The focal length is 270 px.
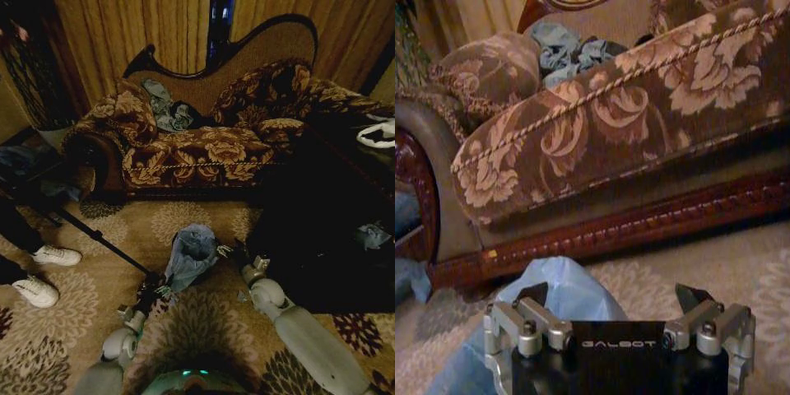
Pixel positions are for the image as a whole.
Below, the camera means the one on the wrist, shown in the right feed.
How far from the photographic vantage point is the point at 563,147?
68.5 cm

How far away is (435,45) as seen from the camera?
2.296 metres

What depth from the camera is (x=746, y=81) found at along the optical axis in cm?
55.8

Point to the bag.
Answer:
(556,290)

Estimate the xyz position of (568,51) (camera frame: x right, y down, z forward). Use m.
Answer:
(-0.119, -0.536, 1.316)

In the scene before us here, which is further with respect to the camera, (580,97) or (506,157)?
(506,157)

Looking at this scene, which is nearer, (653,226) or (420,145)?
(653,226)

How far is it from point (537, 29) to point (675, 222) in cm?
113.2

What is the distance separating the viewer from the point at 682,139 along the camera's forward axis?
608 millimetres

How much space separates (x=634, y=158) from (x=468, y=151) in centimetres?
47.5

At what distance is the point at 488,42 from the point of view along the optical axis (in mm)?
982

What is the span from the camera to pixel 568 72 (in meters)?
1.168

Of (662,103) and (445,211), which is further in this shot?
(445,211)

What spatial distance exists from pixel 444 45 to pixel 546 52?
4.800 ft

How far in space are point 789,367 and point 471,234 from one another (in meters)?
0.914

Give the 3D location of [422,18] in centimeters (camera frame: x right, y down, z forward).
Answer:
(-140.3, -110.9, 222.6)

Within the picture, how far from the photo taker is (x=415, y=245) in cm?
142.5

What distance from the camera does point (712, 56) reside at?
0.569 metres
